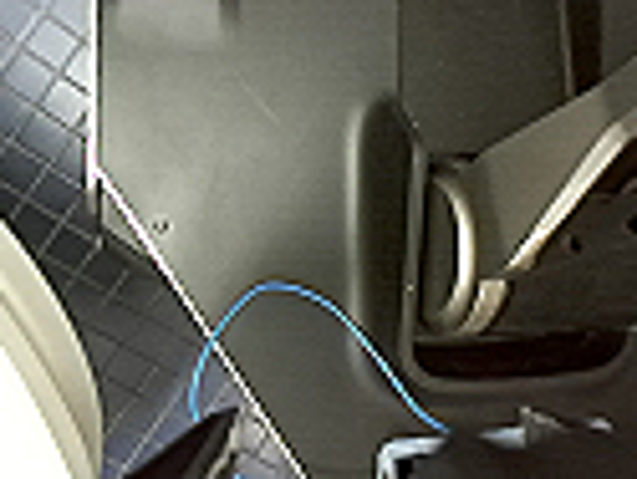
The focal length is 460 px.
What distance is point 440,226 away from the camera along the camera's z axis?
31.1cm

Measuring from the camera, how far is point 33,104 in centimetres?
55.9

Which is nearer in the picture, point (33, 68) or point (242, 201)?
point (242, 201)

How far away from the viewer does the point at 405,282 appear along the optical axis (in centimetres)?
32.7

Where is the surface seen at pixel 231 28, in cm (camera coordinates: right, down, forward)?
(-6.3, -15.3, 33.3)

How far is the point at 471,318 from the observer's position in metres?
0.29

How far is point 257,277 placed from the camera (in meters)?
0.33

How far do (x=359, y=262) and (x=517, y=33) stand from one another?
0.867 feet

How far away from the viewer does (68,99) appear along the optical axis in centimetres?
57.0

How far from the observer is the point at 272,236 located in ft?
1.10

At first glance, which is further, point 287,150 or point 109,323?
point 109,323

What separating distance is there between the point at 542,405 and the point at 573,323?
0.398 ft

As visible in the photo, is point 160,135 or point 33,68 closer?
point 160,135

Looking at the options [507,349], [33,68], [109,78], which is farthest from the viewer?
[33,68]

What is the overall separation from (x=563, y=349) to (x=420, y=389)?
14.2 cm

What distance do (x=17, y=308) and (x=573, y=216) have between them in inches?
10.81

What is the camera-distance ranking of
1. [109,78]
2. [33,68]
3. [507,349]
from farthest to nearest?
1. [33,68]
2. [507,349]
3. [109,78]

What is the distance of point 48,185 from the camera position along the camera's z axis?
0.57 metres

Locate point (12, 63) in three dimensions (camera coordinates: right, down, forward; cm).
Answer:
(-37.3, -21.5, 54.8)

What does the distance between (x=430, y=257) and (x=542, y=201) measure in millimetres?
93

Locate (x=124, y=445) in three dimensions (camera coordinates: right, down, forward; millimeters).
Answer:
(-278, 297, 637)

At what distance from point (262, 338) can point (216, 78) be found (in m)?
0.19

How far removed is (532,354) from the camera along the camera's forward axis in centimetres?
39.4
